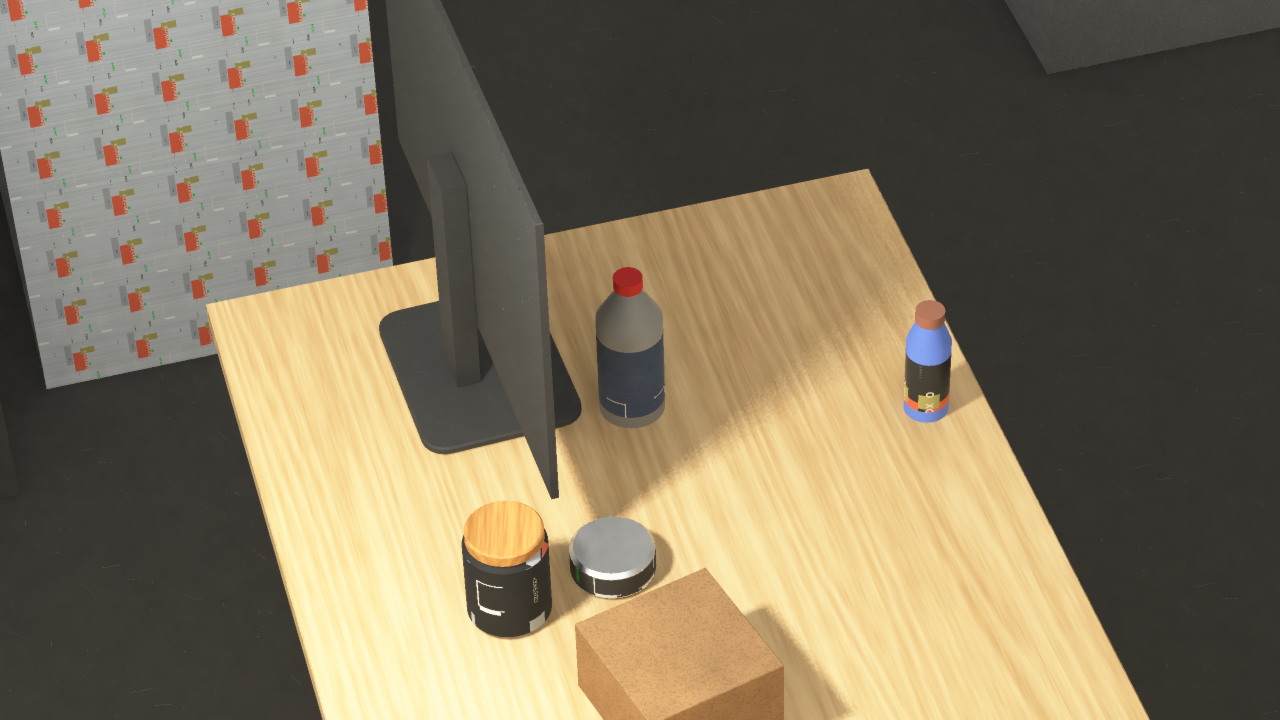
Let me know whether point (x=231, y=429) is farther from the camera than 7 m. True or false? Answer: false
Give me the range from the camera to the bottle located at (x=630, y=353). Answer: around 3.57 m
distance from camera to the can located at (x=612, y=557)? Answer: around 3.47 m
